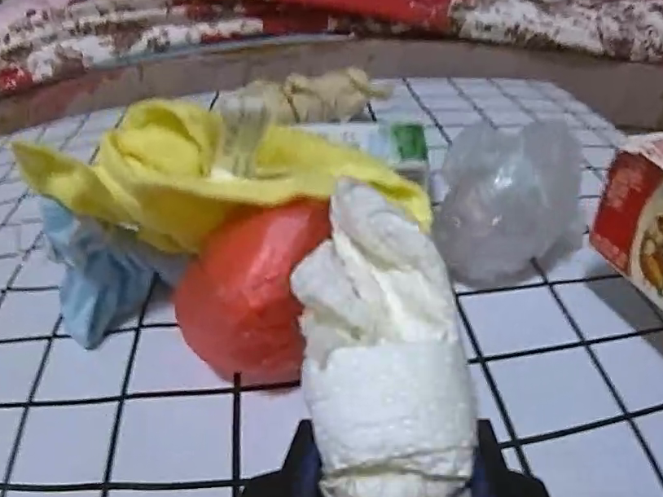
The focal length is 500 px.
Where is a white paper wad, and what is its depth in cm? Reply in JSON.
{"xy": [382, 354], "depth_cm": 10.2}
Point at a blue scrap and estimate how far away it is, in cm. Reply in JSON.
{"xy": [96, 289], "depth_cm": 17.8}
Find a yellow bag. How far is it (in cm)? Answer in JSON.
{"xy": [178, 174], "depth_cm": 15.6}
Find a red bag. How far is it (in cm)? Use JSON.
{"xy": [243, 306], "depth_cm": 14.6}
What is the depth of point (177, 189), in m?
0.15
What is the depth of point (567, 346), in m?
0.19
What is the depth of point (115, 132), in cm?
16.3
